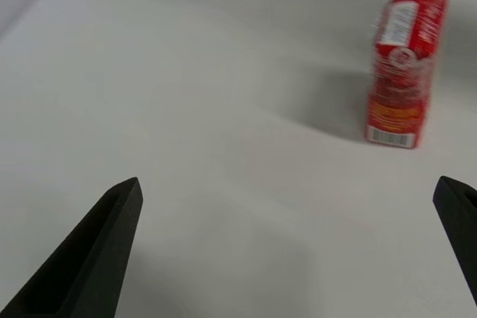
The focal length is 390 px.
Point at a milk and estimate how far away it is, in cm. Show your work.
Pixel: (401, 70)
Edge pixels: (374, 57), (435, 68)
Size in the image = sqrt((435 - 374)^2 + (68 - 57)^2) = 62 px
Actual size ≈ 3.1 cm
Distance = focal length * actual size / size in the image = 390 * 3.1 / 62 = 19.5 cm
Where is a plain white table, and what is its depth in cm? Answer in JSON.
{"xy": [234, 237], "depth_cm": 26.0}
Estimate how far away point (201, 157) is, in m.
0.29
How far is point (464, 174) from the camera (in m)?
0.24
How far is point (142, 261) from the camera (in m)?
0.27
